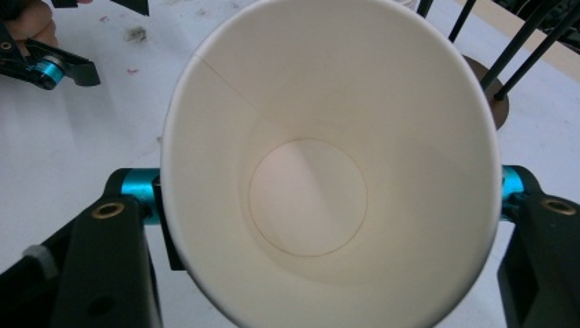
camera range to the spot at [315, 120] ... 109 millimetres.
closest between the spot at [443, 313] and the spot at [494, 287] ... The spot at [443, 313].
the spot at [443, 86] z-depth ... 77 millimetres.
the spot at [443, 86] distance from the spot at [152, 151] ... 227 millimetres.
